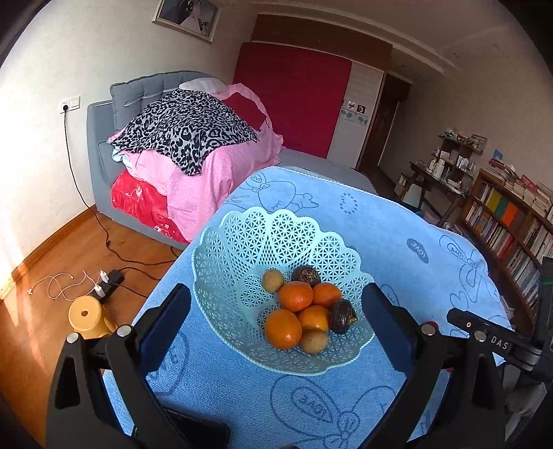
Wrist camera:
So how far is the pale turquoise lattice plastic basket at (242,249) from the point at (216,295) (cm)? 8.2 cm
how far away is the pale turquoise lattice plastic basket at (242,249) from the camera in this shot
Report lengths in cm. 27.6 cm
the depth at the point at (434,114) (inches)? 101.8 in
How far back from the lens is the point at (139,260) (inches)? 43.5 in
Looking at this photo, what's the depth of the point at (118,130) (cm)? 109.9 cm
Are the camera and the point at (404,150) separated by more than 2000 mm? yes
